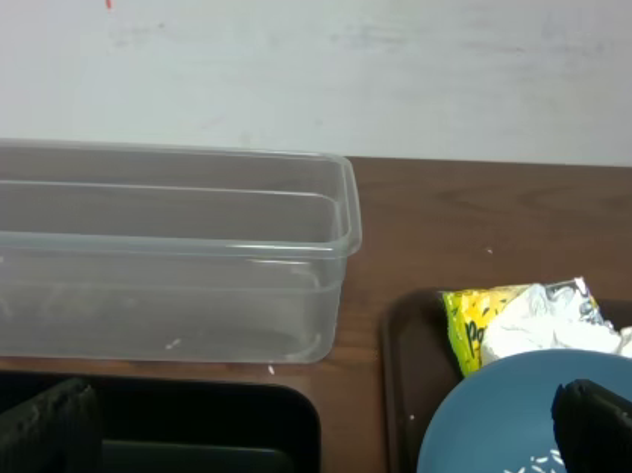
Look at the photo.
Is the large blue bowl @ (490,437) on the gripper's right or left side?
Right

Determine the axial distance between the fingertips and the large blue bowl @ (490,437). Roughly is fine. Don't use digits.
Eleven centimetres

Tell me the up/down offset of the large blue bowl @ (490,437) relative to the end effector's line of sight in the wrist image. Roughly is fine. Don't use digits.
Down fourteen centimetres

